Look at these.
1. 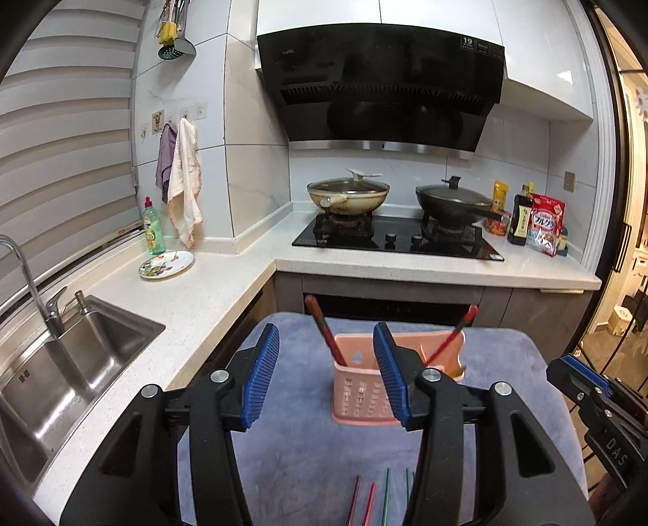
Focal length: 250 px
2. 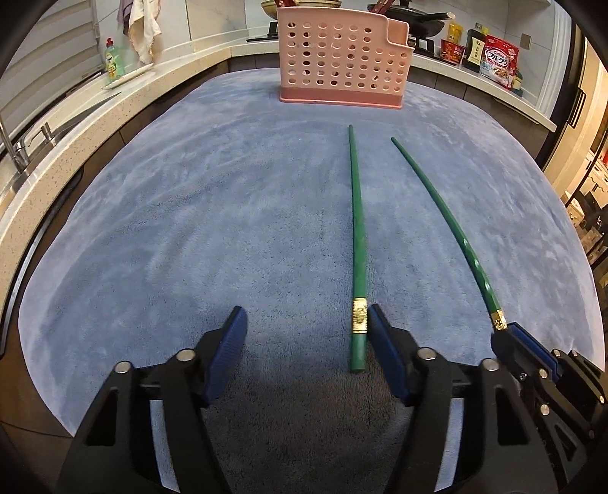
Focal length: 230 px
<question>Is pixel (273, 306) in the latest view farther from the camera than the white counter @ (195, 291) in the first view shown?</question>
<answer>no</answer>
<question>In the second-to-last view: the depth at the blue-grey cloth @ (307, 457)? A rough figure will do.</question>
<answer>0.28m</answer>
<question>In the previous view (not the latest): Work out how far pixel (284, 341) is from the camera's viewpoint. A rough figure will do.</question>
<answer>0.51m</answer>
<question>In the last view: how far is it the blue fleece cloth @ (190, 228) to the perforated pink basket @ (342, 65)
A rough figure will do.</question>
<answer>0.27m</answer>
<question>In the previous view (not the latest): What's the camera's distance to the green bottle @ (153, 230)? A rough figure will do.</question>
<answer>0.77m</answer>
